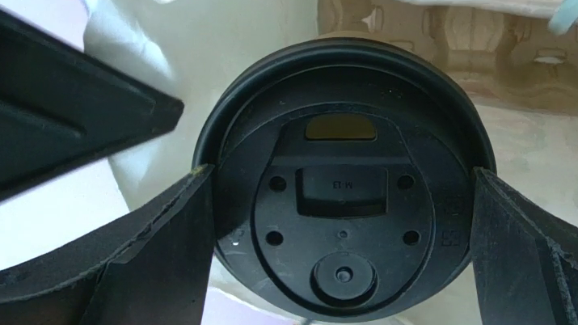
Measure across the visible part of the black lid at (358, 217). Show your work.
Actual span ~ 8.1 cm
Endpoints: (315, 40), (382, 317)
Span in the image = sqrt((382 - 315)**2 + (317 - 40)**2) = 285 px
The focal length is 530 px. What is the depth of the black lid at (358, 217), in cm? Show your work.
Distance from the camera = focal length * actual span / span in the image = 530 * 8.1 / 285 = 15.1 cm
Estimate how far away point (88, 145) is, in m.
0.172
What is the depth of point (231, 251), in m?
0.145
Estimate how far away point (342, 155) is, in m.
0.139
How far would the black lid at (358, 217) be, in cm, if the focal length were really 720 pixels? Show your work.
Distance from the camera = focal length * actual span / span in the image = 720 * 8.1 / 285 = 20.5 cm
